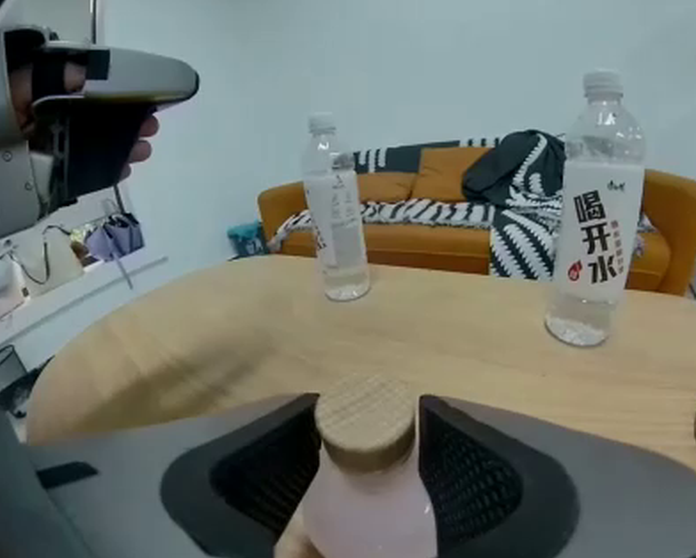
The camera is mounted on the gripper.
Q: At what distance from the camera does the spot at pixel (221, 155) appear, in m? Just the number.
A: 1.693
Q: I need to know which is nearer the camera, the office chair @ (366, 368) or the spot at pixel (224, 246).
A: Not in this picture
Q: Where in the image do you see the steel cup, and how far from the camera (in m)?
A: Not found
